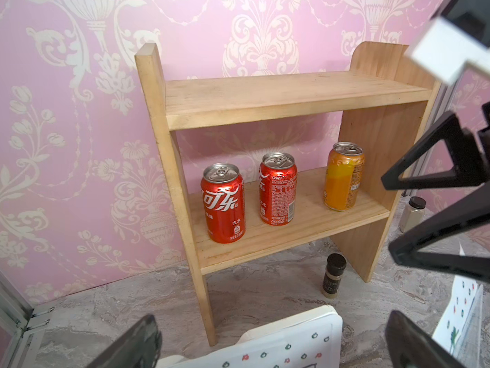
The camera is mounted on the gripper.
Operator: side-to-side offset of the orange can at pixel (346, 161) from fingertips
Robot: Right: 126 mm.
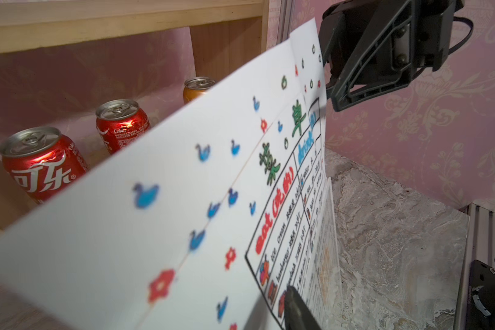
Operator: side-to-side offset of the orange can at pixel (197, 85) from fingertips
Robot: Left: 85 mm.
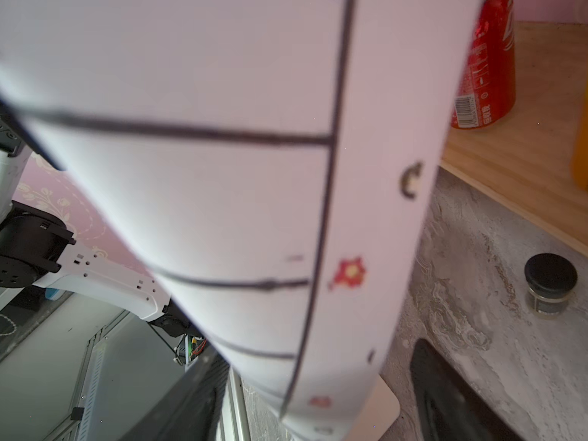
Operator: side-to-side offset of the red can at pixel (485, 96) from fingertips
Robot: Right: 152 mm.
